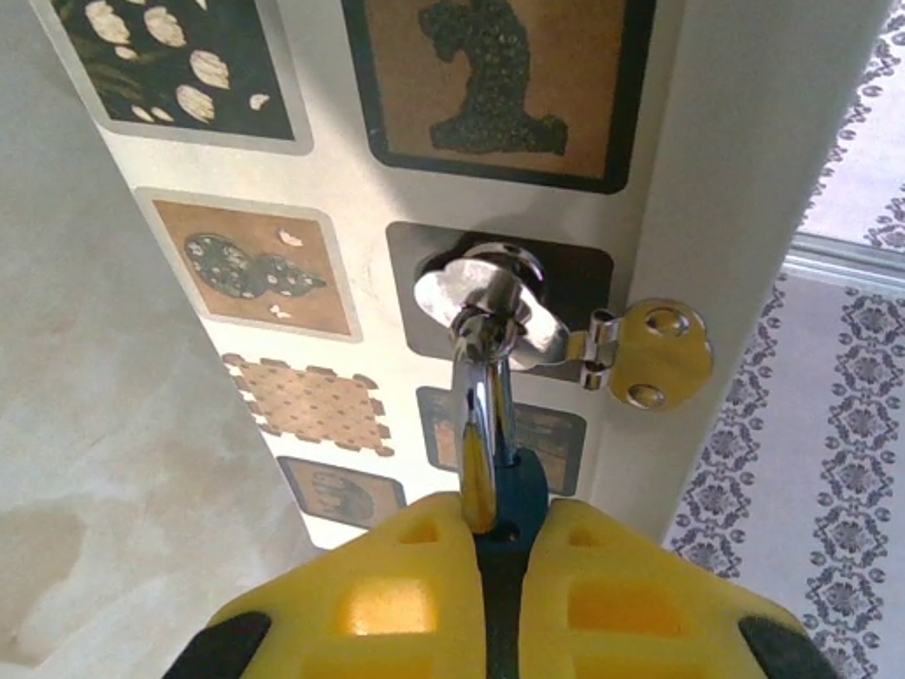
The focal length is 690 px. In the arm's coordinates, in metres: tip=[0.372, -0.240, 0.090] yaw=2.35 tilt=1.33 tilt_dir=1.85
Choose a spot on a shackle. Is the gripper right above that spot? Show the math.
Shackle: pixel (477, 407)
Going straight down, the gripper lands at: (40, 404)
Offset right in the picture ≈ 0.008 m
Offset up in the picture ≈ 0.021 m
Picture right, in the arm's axes = (cos(yaw), sin(yaw)) = (cos(2.35), sin(2.35)) = (-0.703, 0.711)
Picture up, in the arm's axes = (-sin(yaw), cos(yaw)) = (-0.711, -0.703)
Move = offset right × picture right + offset up × picture up = 0.008 × (-0.703, 0.711) + 0.021 × (-0.711, -0.703) = (-0.021, -0.009) m
New position = tip + move = (0.372, -0.240) + (-0.021, -0.009) = (0.351, -0.249) m
Distance to move = √((-0.021)² + (-0.009)²) = 0.023 m
Lined up (within 0.02 m)? 0.023 ≥ 0.02, so no
